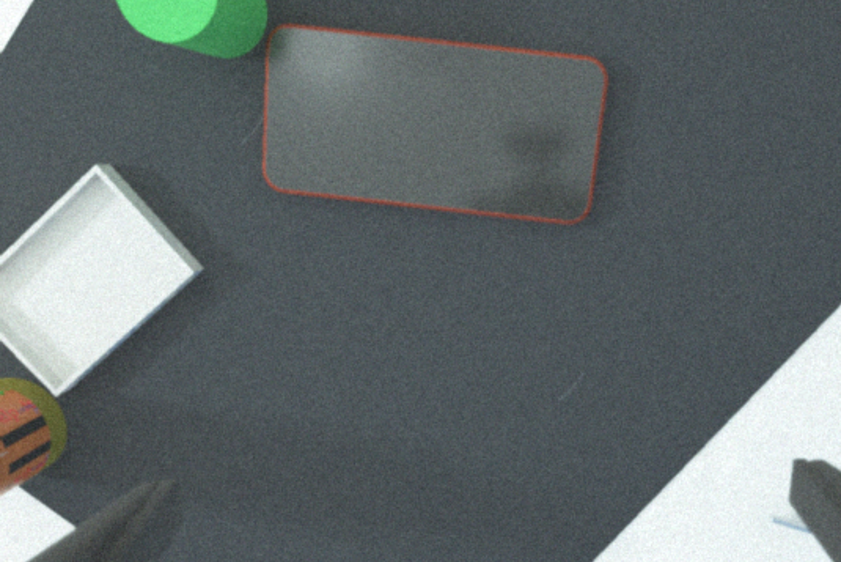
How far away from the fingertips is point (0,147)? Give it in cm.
Around 39.2 centimeters to point (0,147).
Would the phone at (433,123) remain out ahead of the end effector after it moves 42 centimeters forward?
nope
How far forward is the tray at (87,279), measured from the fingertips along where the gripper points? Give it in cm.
Roughly 30.0 centimeters ahead of the tips.
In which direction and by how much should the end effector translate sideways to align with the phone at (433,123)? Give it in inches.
0.9 inches to the left, roughly.
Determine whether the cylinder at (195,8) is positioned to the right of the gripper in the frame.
nope
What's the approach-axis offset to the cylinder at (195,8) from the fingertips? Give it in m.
The cylinder at (195,8) is 0.246 meters ahead.
